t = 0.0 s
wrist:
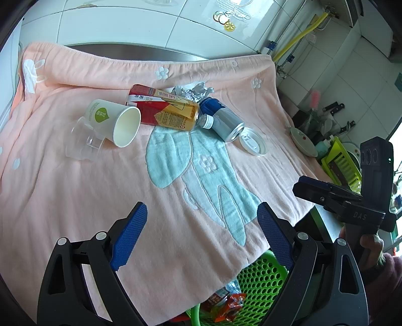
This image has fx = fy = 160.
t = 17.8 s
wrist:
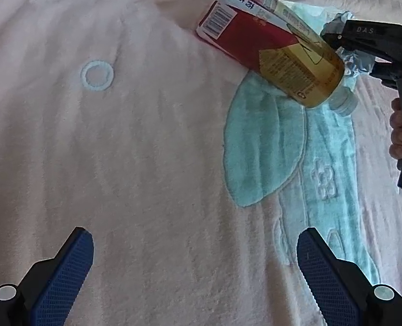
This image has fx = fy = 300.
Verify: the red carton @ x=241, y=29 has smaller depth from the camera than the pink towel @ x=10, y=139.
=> no
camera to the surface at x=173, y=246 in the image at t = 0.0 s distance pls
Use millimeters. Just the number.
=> 176
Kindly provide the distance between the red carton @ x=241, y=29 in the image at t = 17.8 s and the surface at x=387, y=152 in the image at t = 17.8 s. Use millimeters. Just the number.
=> 287
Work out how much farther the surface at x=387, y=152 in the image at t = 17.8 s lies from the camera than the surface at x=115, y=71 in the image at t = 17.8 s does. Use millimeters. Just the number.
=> 161
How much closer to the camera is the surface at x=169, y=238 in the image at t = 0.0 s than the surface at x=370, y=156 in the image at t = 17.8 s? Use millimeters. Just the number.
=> 155
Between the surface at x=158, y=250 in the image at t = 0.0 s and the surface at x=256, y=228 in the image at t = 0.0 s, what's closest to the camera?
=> surface at x=158, y=250 in the image at t = 0.0 s
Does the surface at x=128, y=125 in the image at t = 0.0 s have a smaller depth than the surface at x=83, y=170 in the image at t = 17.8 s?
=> no
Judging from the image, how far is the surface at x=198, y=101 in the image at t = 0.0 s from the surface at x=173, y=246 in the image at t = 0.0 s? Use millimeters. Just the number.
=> 308
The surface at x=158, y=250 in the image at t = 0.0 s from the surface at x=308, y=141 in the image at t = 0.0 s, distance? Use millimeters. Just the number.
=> 796
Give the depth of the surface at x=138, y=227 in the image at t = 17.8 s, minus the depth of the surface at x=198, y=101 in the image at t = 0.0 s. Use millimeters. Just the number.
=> -176
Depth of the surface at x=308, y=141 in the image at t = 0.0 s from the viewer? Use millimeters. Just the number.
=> 648
